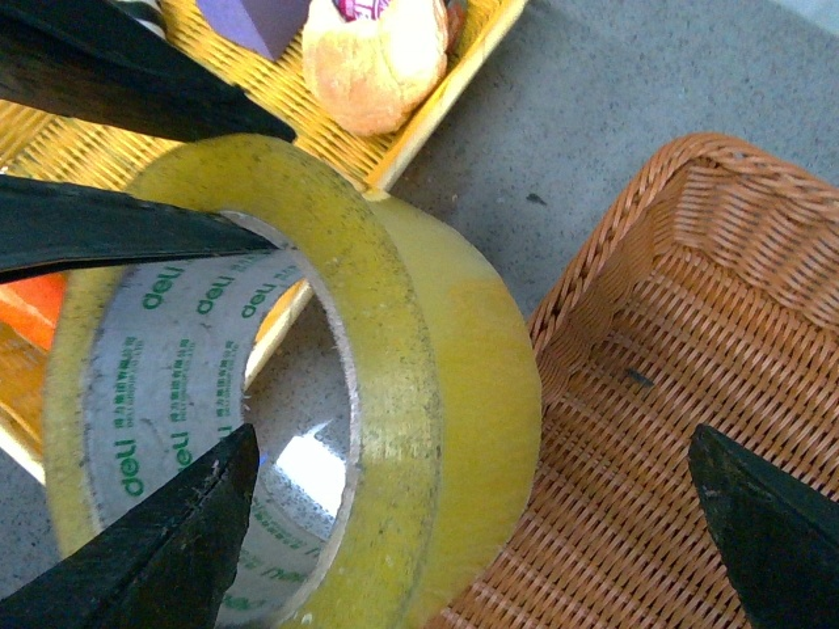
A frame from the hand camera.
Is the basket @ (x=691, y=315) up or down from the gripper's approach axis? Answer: Move down.
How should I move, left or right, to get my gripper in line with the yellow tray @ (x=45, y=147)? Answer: Easy: left.
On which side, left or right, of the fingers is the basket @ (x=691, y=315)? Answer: I'd say right.
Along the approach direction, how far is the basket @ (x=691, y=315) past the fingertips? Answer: 182 millimeters forward.
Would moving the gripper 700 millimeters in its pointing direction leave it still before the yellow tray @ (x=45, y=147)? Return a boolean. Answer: false
